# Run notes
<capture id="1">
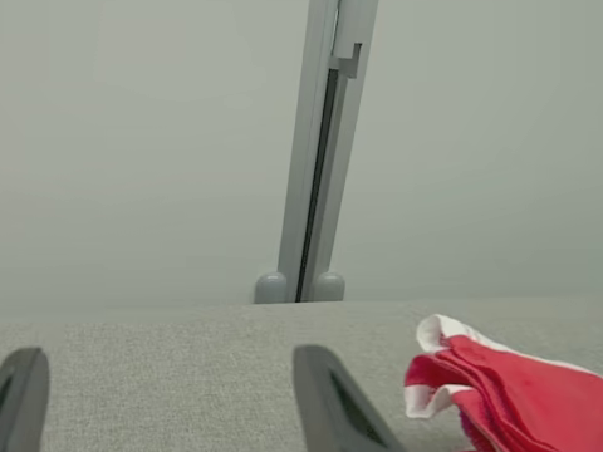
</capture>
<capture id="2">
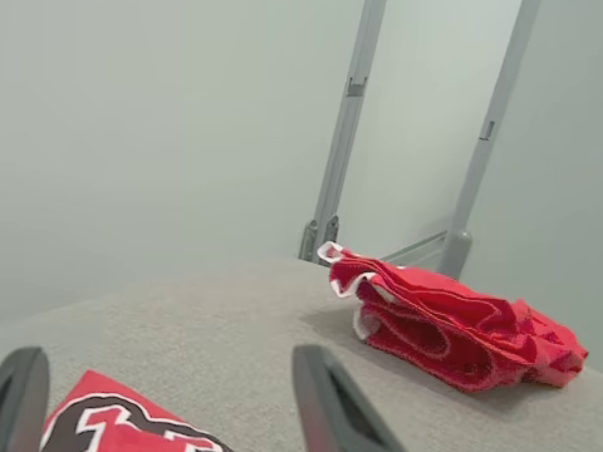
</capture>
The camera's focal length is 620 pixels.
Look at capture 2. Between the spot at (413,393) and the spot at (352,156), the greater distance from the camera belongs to the spot at (352,156).
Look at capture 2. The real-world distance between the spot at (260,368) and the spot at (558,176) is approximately 0.845 m.
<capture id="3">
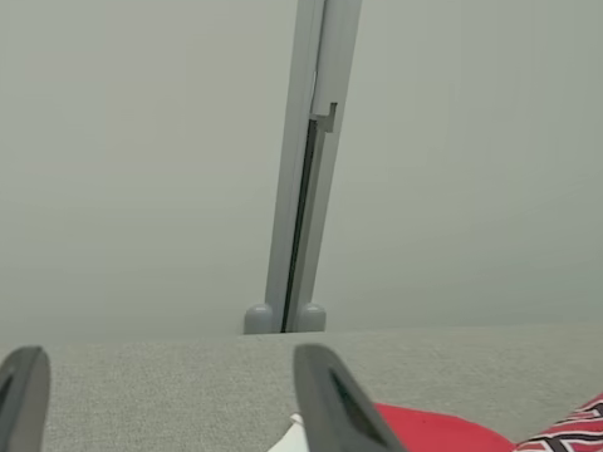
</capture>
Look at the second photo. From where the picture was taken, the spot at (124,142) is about 0.814 m away.
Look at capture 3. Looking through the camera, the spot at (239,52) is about 0.727 m away.
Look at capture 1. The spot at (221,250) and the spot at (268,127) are 0.153 m apart.
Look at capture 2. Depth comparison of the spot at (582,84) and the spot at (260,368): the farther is the spot at (582,84).
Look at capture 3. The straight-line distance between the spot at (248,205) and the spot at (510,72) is 0.352 m.
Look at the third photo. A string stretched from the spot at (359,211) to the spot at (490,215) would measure 0.184 m.
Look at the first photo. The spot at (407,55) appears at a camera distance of 0.724 m.
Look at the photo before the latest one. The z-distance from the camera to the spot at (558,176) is 1.119 m.
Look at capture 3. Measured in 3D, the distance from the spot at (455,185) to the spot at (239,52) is 0.333 m.
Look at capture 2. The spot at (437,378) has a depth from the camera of 0.466 m.
